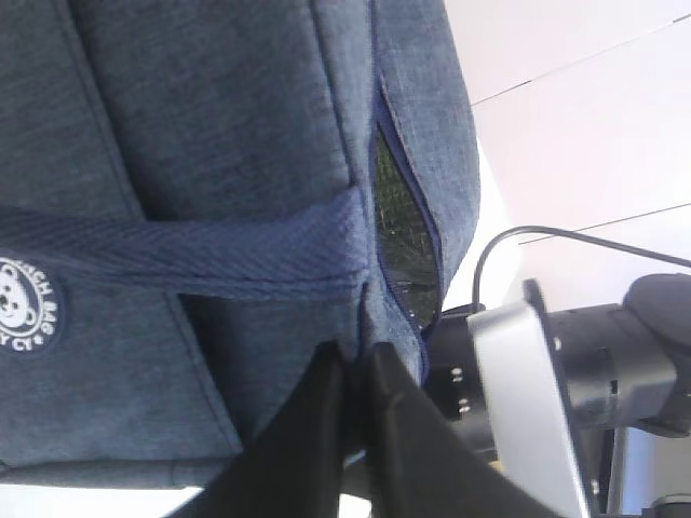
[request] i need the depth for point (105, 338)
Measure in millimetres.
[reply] about 125 millimetres
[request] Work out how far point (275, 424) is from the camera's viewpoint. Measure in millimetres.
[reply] about 84 millimetres
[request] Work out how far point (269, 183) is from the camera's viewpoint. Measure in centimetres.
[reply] about 10.3 centimetres
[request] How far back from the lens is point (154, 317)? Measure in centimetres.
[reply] about 12.0 centimetres
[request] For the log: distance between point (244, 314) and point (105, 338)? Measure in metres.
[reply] about 0.036 metres
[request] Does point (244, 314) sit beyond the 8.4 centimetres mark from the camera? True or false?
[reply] true
